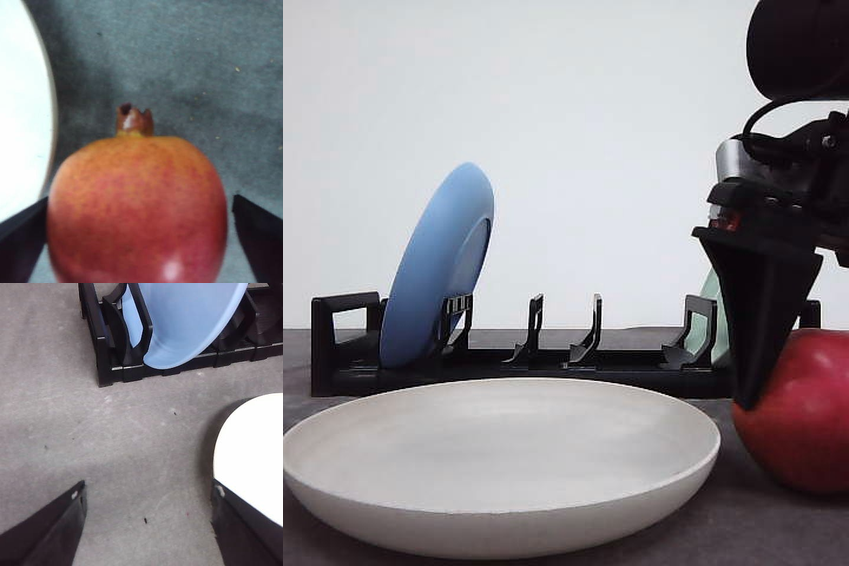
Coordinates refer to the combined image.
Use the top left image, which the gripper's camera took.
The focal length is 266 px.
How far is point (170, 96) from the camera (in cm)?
14.2
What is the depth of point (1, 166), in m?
0.164
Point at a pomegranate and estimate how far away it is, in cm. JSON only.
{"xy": [137, 206], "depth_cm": 8.2}
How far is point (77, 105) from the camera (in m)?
0.153
